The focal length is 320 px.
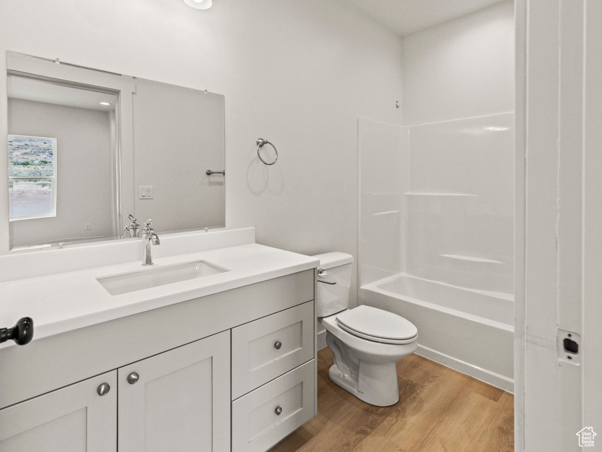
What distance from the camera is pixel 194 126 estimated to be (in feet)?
5.46

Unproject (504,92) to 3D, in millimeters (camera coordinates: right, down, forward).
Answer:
(1514, -994, 2404)

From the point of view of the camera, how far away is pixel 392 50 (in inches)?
112

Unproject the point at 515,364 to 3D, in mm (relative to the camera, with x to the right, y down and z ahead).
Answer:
(353, 227, 533)

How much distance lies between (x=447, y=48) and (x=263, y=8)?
1.66 metres

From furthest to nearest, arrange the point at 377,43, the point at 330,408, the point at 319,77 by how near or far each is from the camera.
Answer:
the point at 377,43 > the point at 319,77 > the point at 330,408

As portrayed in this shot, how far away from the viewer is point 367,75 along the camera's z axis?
8.56 feet

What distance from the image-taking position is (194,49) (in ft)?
5.34

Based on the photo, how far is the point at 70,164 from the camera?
1.31m

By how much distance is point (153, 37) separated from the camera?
1.50 metres

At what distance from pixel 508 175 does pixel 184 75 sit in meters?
2.27

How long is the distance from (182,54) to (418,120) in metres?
2.11

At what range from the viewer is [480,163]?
8.25 feet

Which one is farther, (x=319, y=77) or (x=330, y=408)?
(x=319, y=77)

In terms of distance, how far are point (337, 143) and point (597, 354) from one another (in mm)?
2130

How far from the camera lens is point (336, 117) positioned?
7.83ft

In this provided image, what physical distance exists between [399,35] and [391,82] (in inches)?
17.7

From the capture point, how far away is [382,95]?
9.07 feet

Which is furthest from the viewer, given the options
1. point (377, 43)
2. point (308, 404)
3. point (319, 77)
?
point (377, 43)

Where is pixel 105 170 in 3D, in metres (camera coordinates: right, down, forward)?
(-0.85, -0.24, 1.40)

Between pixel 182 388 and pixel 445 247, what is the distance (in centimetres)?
235

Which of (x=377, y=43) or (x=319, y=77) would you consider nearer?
(x=319, y=77)

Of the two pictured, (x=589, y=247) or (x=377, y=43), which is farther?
(x=377, y=43)
